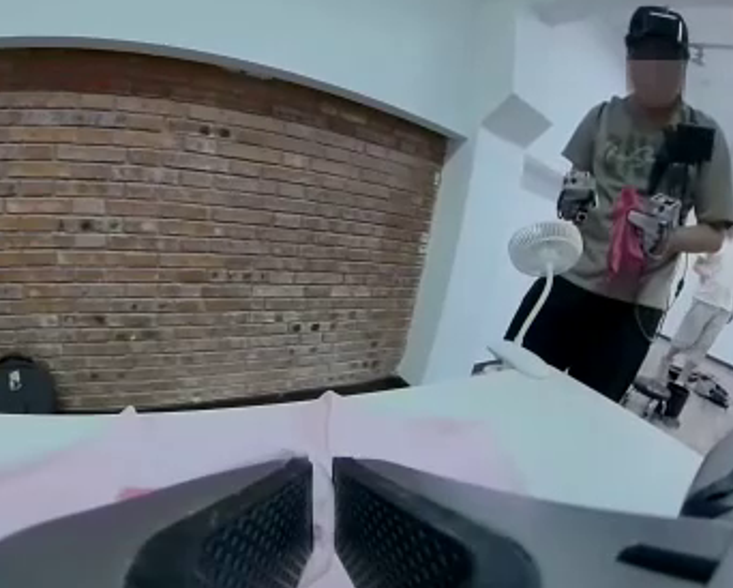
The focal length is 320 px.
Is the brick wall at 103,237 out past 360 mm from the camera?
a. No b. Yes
b
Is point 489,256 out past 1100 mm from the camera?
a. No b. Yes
b
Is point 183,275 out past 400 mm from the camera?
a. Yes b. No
a
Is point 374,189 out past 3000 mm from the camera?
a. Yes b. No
b
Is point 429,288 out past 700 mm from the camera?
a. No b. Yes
b
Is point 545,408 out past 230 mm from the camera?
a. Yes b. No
a
